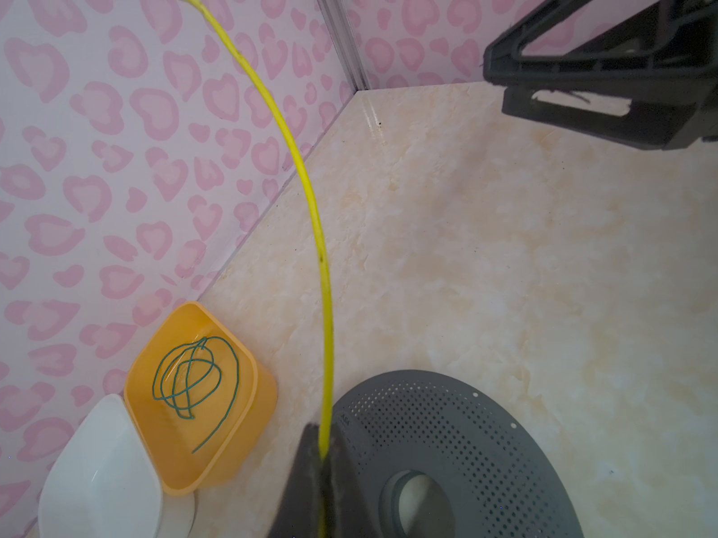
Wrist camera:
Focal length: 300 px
I need to know which is nearer the camera, the spot at (303, 254) or the spot at (500, 339). the spot at (500, 339)
In this picture, how far from the camera is the spot at (503, 314)? Answer in cm. 34.7 cm
What's the camera depth reading for the spot at (144, 227)? Answer in cm. 47.2 cm
How far is the spot at (54, 74) to the spot at (500, 339)? Answer in cm. 62.4 cm
Quick one: depth of the spot at (133, 245)? Answer in cm. 46.7 cm
Tell me the distance from the viewpoint to the spot at (398, 180). Answer in cm. 51.1 cm
Can you estimate how far the spot at (303, 254) is from the spot at (133, 245)? Answer in cm. 28.7 cm
From the camera, how far is the spot at (54, 74)? Answer in cm. 34.6 cm
